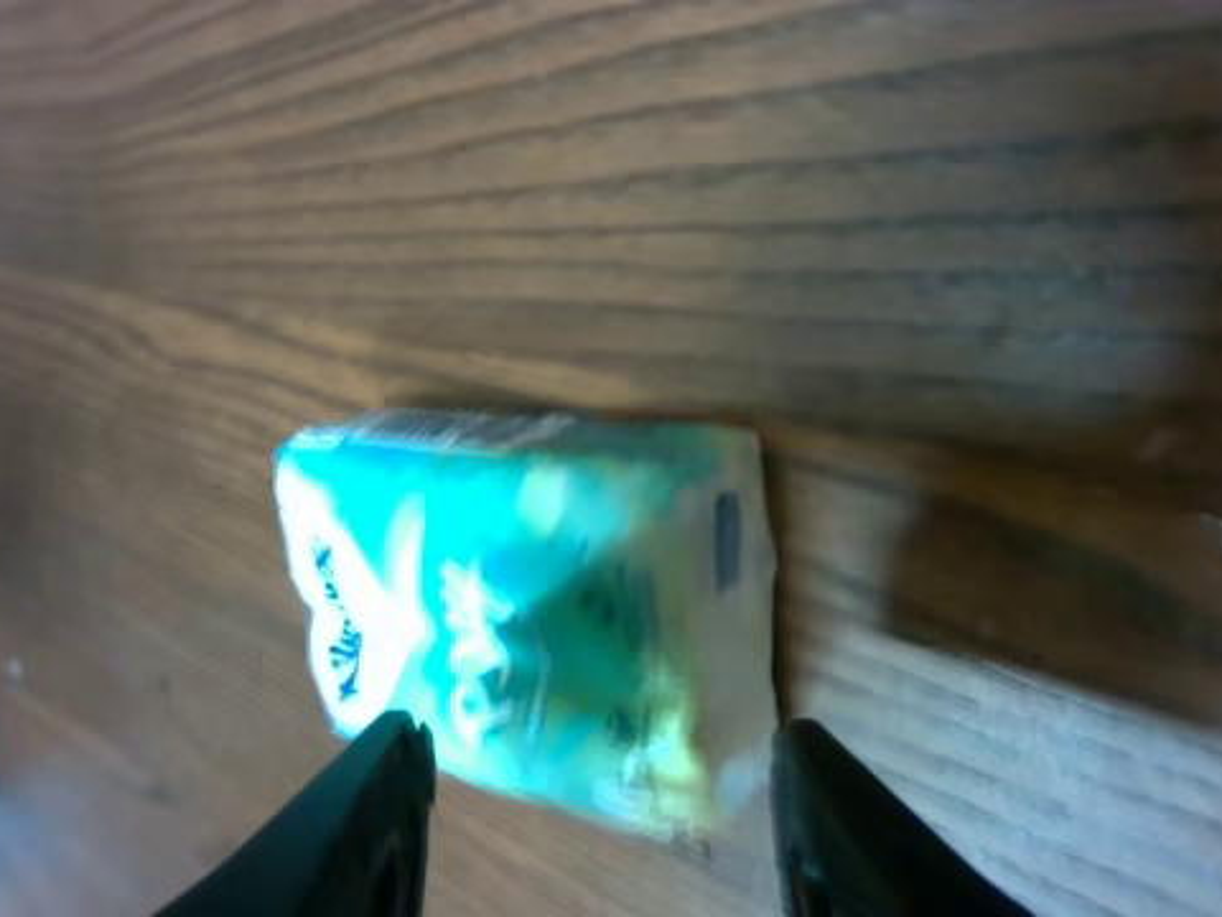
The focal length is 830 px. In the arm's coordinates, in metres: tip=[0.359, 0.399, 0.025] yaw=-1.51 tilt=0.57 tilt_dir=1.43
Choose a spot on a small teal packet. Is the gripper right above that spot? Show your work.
Small teal packet: pixel (530, 551)
Going straight down, the gripper lands at: (644, 734)
Error right in the picture ≈ -0.016 m
Error up in the picture ≈ 0.020 m
Picture right, in the arm's axes = (cos(yaw), sin(yaw)) = (cos(-1.51), sin(-1.51)) = (0.061, -0.998)
Picture up, in the arm's axes = (-sin(yaw), cos(yaw)) = (0.998, 0.061)
Move = error right × picture right + error up × picture up = -0.016 × (0.061, -0.998) + 0.020 × (0.998, 0.061) = (0.019, 0.017) m
New position = tip + move = (0.359, 0.399) + (0.019, 0.017) = (0.378, 0.416) m
Distance to move = √(0.019² + 0.017²) = 0.025 m
Lined up (within 0.02 m)? 0.025 ≥ 0.02, so no
